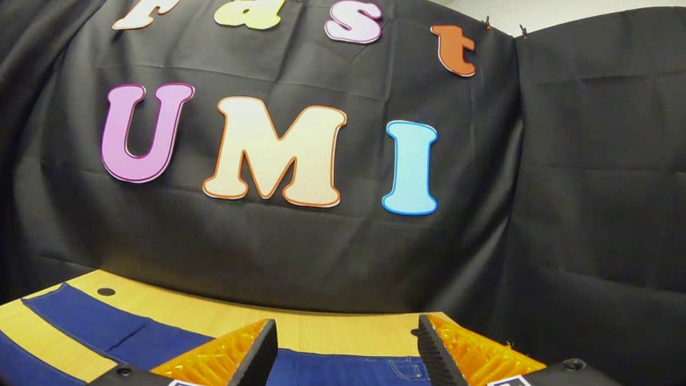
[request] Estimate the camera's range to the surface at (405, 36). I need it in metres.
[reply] 0.786 m
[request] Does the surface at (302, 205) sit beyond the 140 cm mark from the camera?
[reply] nope
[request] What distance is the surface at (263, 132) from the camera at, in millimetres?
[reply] 660 mm
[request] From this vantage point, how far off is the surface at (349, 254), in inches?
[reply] 28.3 in
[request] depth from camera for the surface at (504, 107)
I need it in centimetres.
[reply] 87.9 cm
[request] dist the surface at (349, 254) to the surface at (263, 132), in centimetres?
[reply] 41.5 cm
